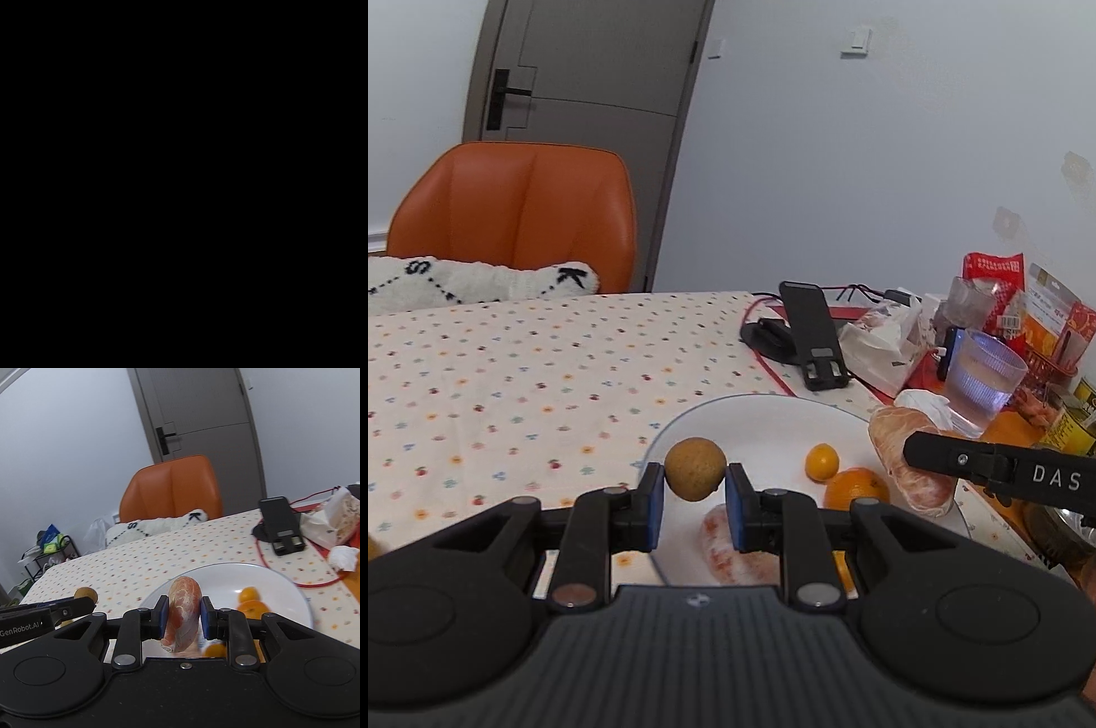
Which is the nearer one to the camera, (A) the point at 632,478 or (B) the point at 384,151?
(A) the point at 632,478

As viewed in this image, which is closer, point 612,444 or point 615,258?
point 612,444

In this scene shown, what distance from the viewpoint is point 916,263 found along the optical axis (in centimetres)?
86.2

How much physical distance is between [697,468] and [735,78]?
60.63 inches

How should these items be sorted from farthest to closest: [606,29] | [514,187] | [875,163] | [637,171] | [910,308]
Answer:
1. [637,171]
2. [606,29]
3. [875,163]
4. [514,187]
5. [910,308]

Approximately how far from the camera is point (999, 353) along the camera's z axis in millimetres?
419

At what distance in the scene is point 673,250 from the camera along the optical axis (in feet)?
5.565

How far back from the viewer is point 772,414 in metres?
0.289

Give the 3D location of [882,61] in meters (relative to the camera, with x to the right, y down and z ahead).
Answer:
(0.399, -0.763, 0.802)

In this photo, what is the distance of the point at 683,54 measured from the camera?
1.355 meters

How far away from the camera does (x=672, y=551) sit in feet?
0.601

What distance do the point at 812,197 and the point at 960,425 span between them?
854mm

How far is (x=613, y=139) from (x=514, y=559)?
1.693 m

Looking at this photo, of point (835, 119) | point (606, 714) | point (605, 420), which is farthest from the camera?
point (835, 119)

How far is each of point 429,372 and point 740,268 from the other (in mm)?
1178

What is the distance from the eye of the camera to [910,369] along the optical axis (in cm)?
41.8

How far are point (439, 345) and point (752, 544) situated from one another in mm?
339

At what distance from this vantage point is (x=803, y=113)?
1.049 metres

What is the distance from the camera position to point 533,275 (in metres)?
0.603

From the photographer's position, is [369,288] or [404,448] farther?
[369,288]

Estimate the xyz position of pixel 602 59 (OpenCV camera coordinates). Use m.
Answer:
(-0.454, -1.154, 1.202)

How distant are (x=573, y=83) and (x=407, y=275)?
44.84 inches

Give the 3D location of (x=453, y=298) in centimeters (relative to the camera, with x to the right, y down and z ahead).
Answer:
(-43.2, -10.6, 54.1)
